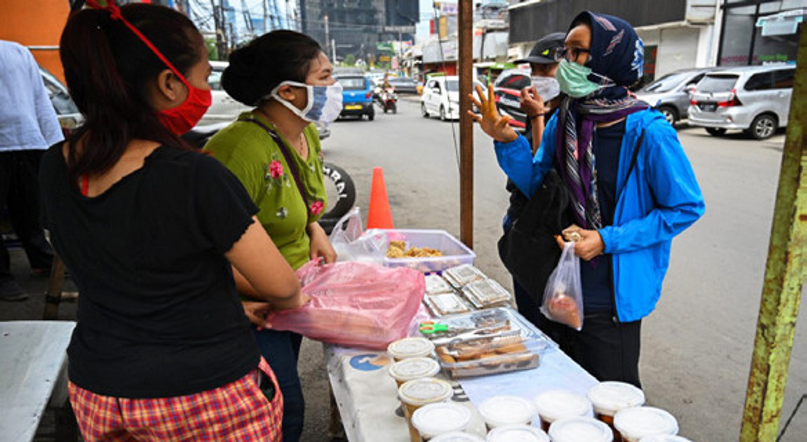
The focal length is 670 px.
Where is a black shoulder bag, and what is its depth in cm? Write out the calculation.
Location: (540, 232)
Endpoints: (513, 276), (643, 129)
Apparent size = √((643 − 513)² + (276 − 129)²) = 196 px
Physical size ≈ 53.3 cm
Depth = focal length × physical size / apparent size = 670 × 53.3 / 196 = 182.2 cm
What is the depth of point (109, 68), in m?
1.208
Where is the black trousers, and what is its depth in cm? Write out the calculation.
Location: (600, 346)
Endpoints: (539, 321), (637, 361)
Apparent size = √((637 − 539)² + (361 − 321)²) = 106 px
Physical size ≈ 28.1 cm
Depth = focal length × physical size / apparent size = 670 × 28.1 / 106 = 177.6 cm
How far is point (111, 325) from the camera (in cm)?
125.6
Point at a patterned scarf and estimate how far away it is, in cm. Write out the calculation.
Location: (597, 108)
Endpoints: (578, 224), (619, 20)
Apparent size = √((619 − 578)² + (224 − 20)²) = 208 px
Physical size ≈ 54.3 cm
Depth = focal length × physical size / apparent size = 670 × 54.3 / 208 = 174.9 cm
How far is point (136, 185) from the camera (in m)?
1.188
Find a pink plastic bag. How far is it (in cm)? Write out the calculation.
Location: (354, 304)
Endpoints: (270, 315), (422, 296)
Apparent size = √((422 − 270)² + (315 − 296)²) = 153 px
Physical size ≈ 39.6 cm
Depth = focal length × physical size / apparent size = 670 × 39.6 / 153 = 173.4 cm
